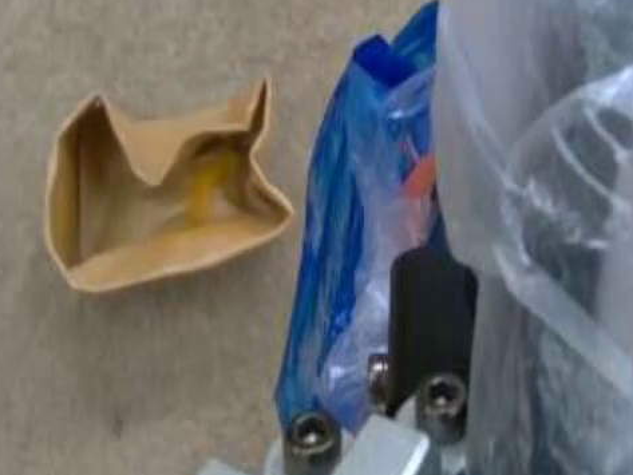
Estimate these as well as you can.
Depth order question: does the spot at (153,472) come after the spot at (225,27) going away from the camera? No
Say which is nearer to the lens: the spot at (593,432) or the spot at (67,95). spot at (593,432)
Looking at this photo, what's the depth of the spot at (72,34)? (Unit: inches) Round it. 20
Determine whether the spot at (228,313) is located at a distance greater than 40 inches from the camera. No
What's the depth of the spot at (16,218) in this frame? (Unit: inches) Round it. 18
